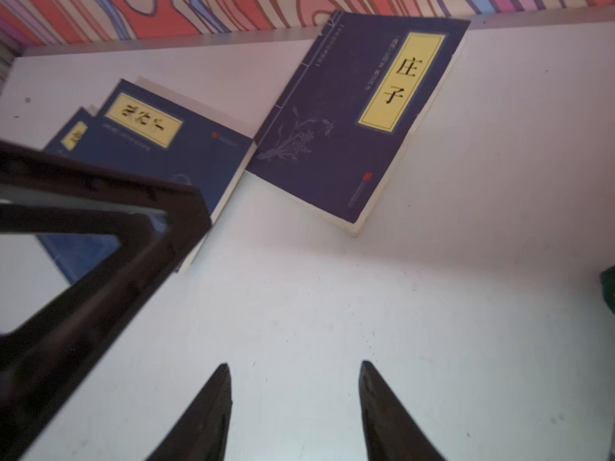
**Is pixel (552,82) or pixel (605,395) the nearer one?**
pixel (605,395)

**Pixel (120,158) and pixel (301,371): which one is nearer to the camera?**
pixel (301,371)

**Please verify whether the lens is less than 310 mm from pixel (327,404). Write 1 for yes and 0 for no.**
1

**How far is pixel (301,371) to pixel (552,82)?**
318 mm

**How much distance separates the camera from pixel (85,169)?**
72 mm

**If I'm looking through this camera, how far away is pixel (350,153)?**
235 mm

